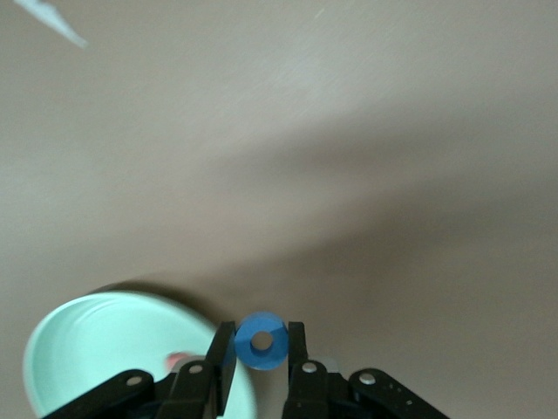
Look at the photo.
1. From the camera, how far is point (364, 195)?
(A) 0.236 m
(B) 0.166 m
A
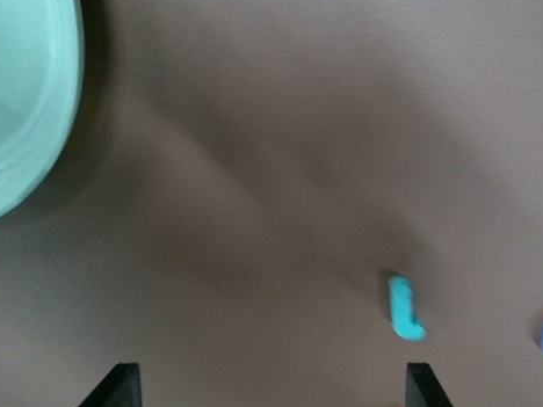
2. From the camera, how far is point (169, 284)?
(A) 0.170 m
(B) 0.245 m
B
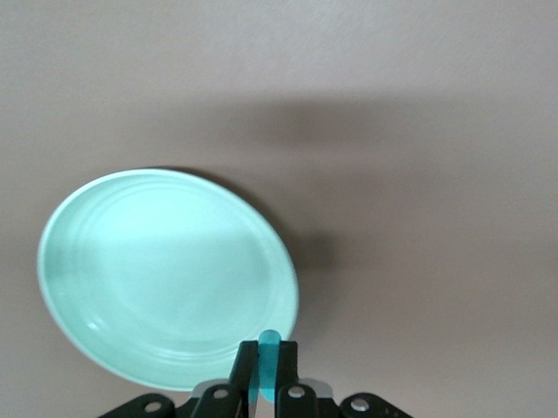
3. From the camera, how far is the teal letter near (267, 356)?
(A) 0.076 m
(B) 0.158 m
B
